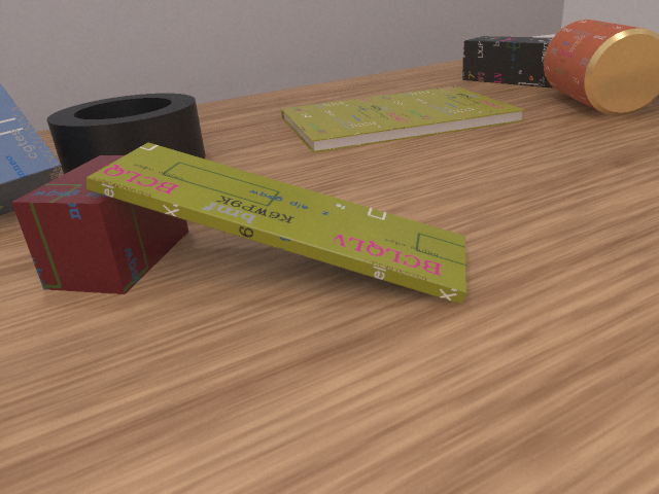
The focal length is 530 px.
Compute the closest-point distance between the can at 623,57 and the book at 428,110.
0.05 metres.
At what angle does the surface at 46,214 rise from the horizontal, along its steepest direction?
90 degrees.
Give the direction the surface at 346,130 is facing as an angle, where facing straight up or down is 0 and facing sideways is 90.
1 degree.
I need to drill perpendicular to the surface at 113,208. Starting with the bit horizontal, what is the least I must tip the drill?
0 degrees.
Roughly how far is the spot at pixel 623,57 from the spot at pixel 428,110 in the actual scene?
0.17 metres.
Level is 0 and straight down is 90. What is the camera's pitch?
27 degrees.
